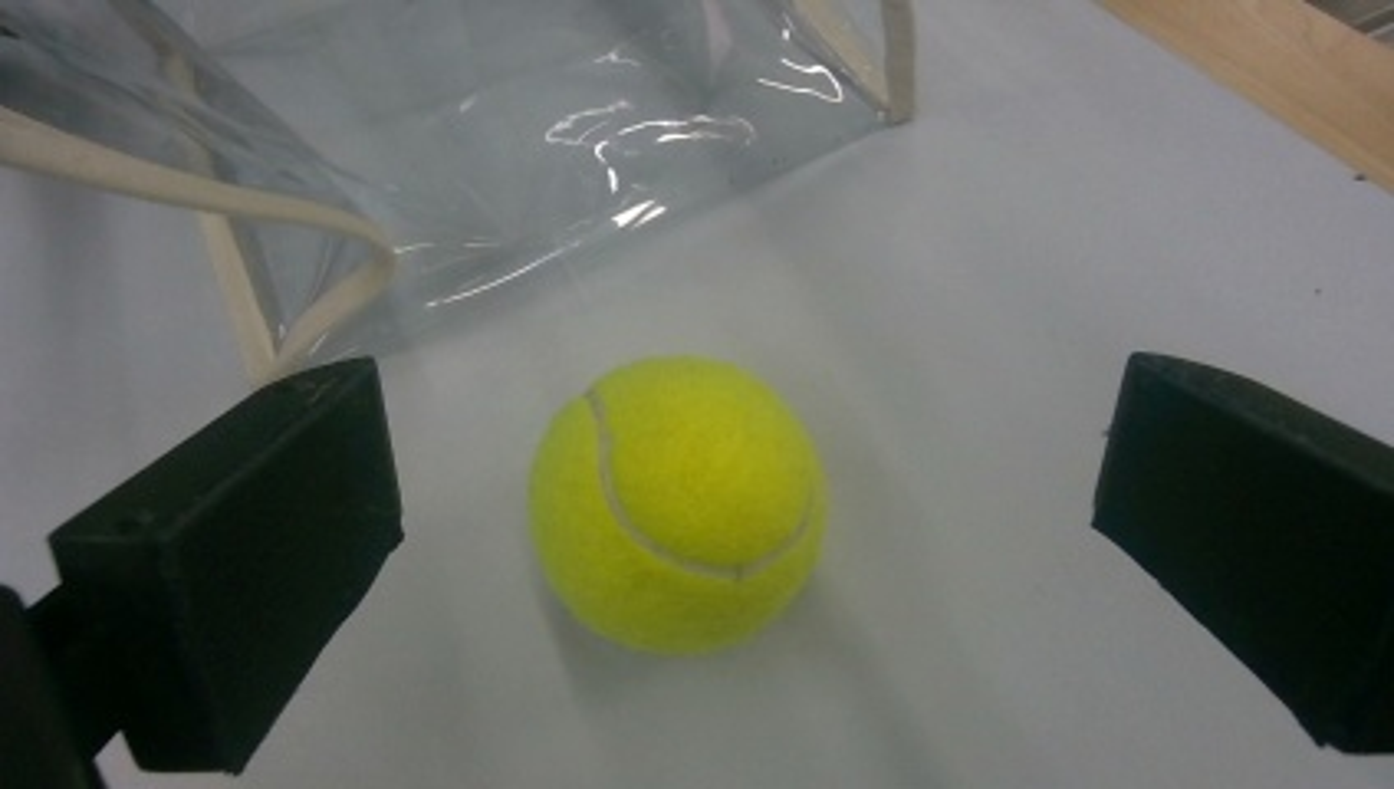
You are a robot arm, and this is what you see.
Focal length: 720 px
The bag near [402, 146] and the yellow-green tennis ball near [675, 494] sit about 0.219 metres from each other.
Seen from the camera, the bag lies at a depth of 0.282 metres.
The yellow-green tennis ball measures 0.062 metres across.
